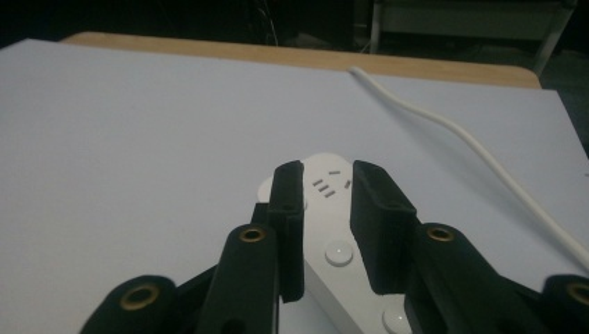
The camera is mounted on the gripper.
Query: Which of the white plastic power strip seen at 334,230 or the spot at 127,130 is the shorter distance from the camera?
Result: The white plastic power strip seen at 334,230
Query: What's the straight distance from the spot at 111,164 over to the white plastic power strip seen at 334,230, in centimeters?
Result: Approx. 21.9 centimeters
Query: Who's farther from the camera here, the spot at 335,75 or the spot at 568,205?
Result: The spot at 335,75
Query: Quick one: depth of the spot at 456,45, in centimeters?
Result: Approx. 191.3 centimeters
